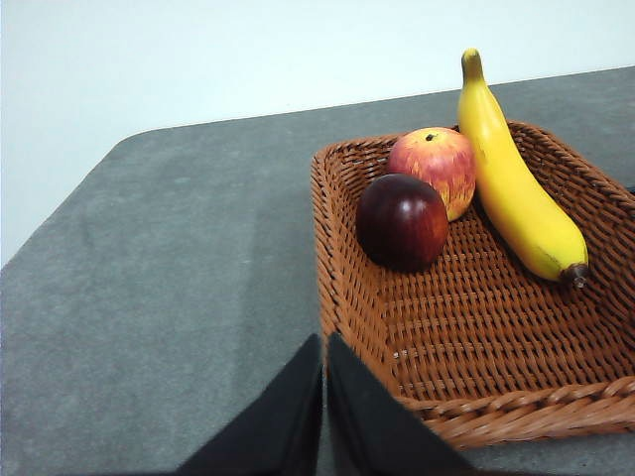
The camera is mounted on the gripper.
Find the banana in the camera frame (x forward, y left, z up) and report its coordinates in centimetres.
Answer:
28.7, -13.5, 0.6
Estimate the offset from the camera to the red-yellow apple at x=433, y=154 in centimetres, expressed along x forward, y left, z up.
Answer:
33.1, -7.9, 6.2
